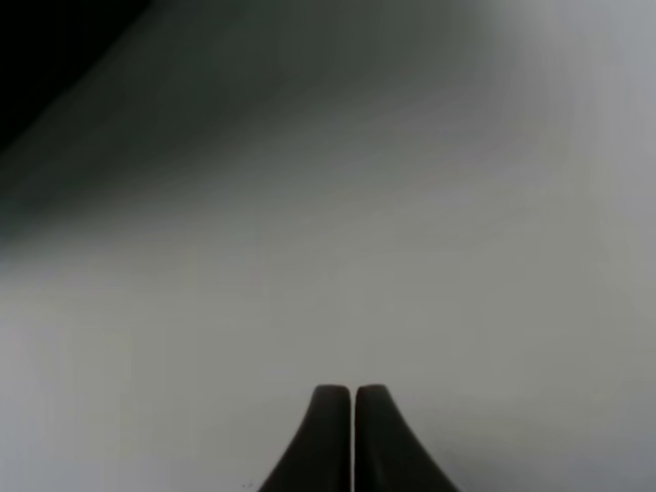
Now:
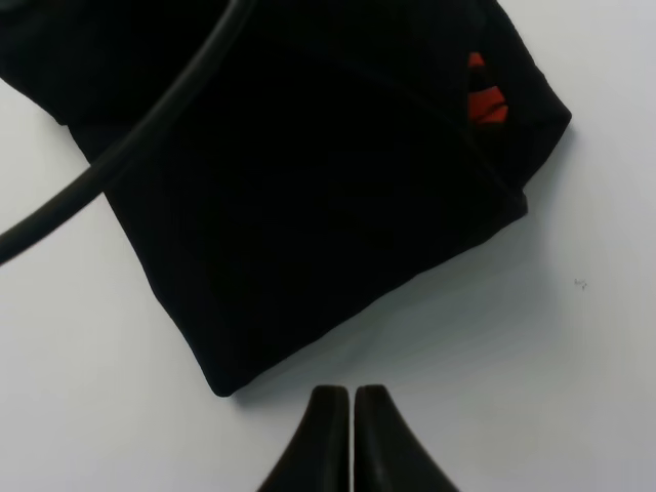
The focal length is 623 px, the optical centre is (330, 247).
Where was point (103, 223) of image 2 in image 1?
out of view
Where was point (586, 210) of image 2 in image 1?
out of view
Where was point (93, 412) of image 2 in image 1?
out of view
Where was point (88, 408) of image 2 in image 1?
out of view
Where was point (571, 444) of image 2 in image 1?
[488, 275]
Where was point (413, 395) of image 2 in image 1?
[242, 235]
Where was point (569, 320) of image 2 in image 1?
[485, 79]
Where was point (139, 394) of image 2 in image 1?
out of view
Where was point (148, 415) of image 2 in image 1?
out of view
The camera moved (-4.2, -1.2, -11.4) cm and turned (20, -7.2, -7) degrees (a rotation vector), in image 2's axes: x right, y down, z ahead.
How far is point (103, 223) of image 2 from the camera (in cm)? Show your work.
Match in image 1: out of view, so can't triangulate
Depth ≈ 29.3 cm
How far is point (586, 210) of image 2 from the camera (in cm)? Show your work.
Match in image 1: out of view, so can't triangulate
Depth ≈ 26.5 cm
